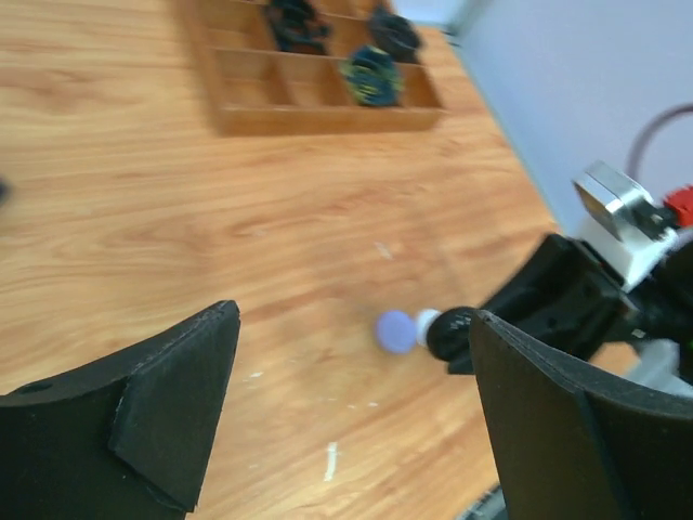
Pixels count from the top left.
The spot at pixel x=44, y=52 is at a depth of 434mm.
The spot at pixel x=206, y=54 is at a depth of 472mm.
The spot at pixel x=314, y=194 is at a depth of 516mm.
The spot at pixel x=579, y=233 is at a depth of 314mm.
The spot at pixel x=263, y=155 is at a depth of 505mm.
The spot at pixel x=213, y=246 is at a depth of 429mm.
